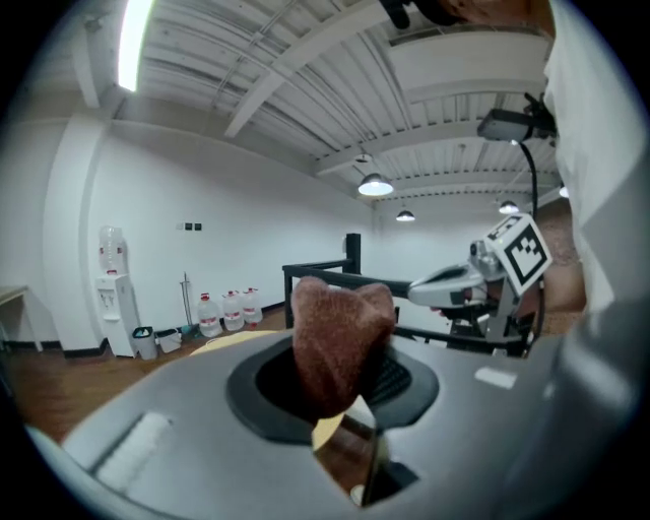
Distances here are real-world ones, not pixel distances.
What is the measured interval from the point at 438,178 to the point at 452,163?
48.4cm

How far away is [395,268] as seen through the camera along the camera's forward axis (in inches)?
147.91

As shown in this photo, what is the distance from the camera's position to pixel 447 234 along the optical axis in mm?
3058

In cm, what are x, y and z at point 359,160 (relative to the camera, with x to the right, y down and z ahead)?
(40.3, -108.5, 167.0)

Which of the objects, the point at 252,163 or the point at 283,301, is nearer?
the point at 252,163

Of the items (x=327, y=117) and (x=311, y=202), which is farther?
(x=311, y=202)

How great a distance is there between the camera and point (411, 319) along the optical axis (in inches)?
126.41

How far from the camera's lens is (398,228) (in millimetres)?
3737

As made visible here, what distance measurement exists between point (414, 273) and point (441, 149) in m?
2.785

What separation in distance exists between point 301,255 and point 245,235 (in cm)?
91.0

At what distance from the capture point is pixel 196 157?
4.013 feet

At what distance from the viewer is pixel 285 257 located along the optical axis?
2.177 meters

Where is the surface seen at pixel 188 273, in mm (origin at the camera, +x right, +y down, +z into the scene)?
(-1440, 241, 1285)

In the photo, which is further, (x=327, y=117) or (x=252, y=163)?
(x=252, y=163)

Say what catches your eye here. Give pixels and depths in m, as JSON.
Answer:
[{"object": "cloth", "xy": [340, 341], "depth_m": 0.074}]

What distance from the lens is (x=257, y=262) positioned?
6.156 ft

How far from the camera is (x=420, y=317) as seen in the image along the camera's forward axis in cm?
309.4

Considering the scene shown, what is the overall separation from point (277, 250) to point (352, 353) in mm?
2124
